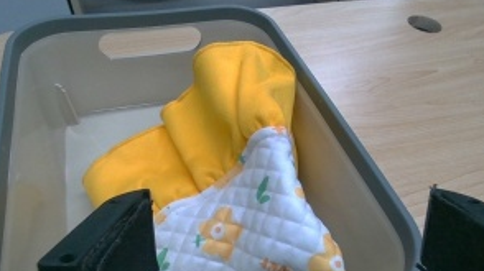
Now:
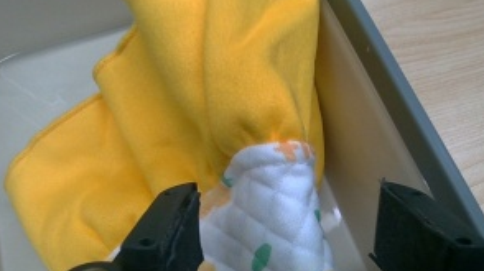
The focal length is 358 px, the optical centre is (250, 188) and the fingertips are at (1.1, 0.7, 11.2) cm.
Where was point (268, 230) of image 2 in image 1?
[267, 170]
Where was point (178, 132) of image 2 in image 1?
[213, 140]
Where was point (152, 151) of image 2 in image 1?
[195, 150]
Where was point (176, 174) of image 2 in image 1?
[209, 164]
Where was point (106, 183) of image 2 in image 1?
[158, 175]
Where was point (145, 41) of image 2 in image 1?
[202, 88]
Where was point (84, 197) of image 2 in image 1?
[142, 182]
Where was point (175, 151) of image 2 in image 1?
[210, 151]
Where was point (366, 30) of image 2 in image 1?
[326, 102]
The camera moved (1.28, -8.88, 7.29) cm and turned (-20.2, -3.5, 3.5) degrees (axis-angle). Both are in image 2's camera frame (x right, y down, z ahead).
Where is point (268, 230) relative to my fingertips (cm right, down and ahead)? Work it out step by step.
Match in image 1: (267, 170)
Lens distortion: small
Corrected for the turn = (267, 170) rotated by (20.2, 3.5, -3.5) degrees = (286, 33)
Disparity in y = 33 - 230 = -197 px
Pixels from centre = 33 - 188 = -155 px
Depth = (focal length * move down - pixels from centre * move ahead) / disparity = (358 * (-8.88) - (-155) * 7.29) / (-197) = (-3179.04 - (-1129.95)) / (-197) = -2049.09 / (-197) = 10.4 cm
Right of the camera = (x - centre x) * depth / focal length = (268 - 250) * 10.4 / 358 = 0.5 cm
Down from the camera = (y - centre y) * depth / focal length = (230 - 188) * 10.4 / 358 = 1.2 cm
From the fingertips = (right, down, depth) - fingertips = (0.5, 1.2, 10.4) - (1.1, 0.7, 11.2) = (-0.6, 0.5, -0.8) cm
Would the fingertips close on that exact spot? yes
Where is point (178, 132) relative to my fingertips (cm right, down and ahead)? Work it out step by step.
Match in image 1: (213, 140)
Lens distortion: small
Corrected for the turn = (213, 140) rotated by (20.2, 3.5, -3.5) degrees = (225, 2)
Disparity in y = 2 - 132 = -130 px
Pixels from centre = 2 - 188 = -186 px
Depth = (focal length * move down - pixels from centre * move ahead) / disparity = (358 * (-8.88) - (-186) * 7.29) / (-130) = (-3179.04 - (-1355.94)) / (-130) = -1823.1 / (-130) = 14.0 cm
Right of the camera = (x - centre x) * depth / focal length = (178 - 250) * 14.0 / 358 = -2.8 cm
Down from the camera = (y - centre y) * depth / focal length = (132 - 188) * 14.0 / 358 = -2.2 cm
From the fingertips = (right, down, depth) - fingertips = (-2.8, -2.2, 14.0) - (1.1, 0.7, 11.2) = (-3.9, -2.9, 2.8) cm
Would the fingertips close on that exact spot? no
